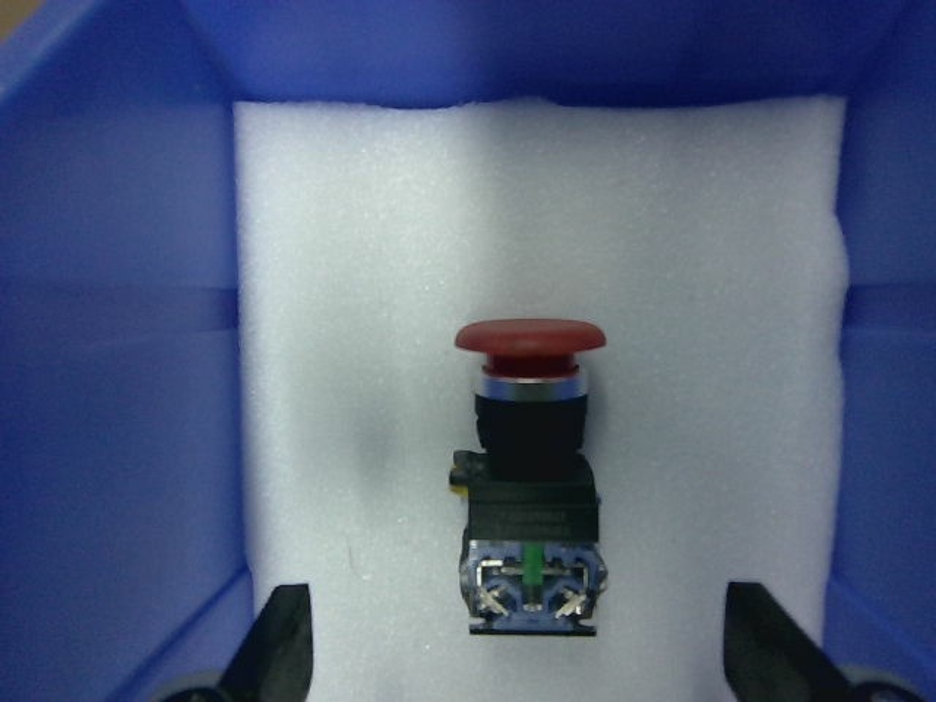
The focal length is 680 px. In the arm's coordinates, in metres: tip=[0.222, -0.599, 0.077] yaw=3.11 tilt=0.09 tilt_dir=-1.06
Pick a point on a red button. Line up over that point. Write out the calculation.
Red button: at (521, 347)
Where the gripper would land: (523, 571)
Error right in the image: about 0.000 m
Error up in the image: about 0.059 m
Image right, in the arm's axes = (cos(yaw), sin(yaw)) = (cos(3.11), sin(3.11)) = (-1.000, 0.032)
Image up, in the arm's axes = (-sin(yaw), cos(yaw)) = (-0.032, -1.000)
Move = error right * image right + error up * image up = 0.000 * (-1.000, 0.032) + 0.059 * (-0.032, -1.000) = (-0.002, -0.059) m
New position = tip + move = (0.222, -0.599) + (-0.002, -0.059) = (0.220, -0.658) m
Length of the move = sqrt((-0.002)^2 + (-0.059)^2) = 0.059 m
Lined up already (within 0.02 m)? 0.059 >= 0.02, so no
